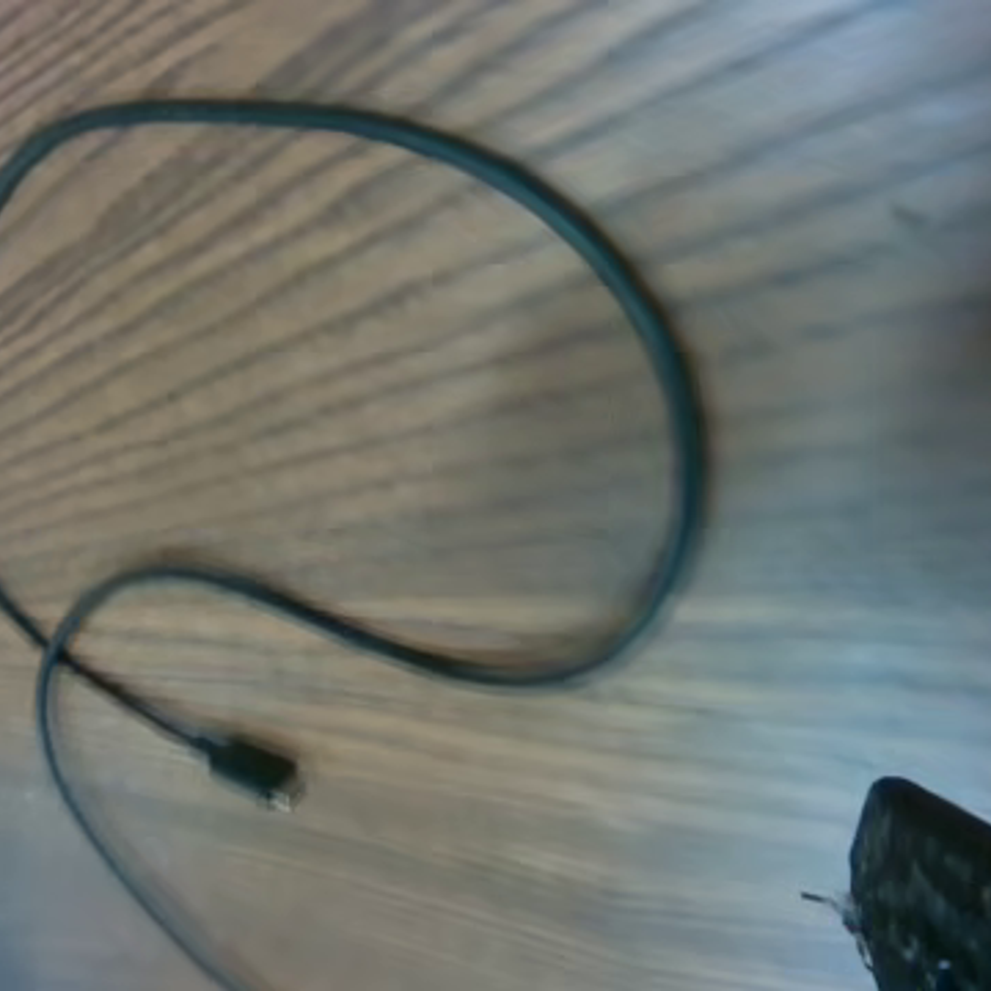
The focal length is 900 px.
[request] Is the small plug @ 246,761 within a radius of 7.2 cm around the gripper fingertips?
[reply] no
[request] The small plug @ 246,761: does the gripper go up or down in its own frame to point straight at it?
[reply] down
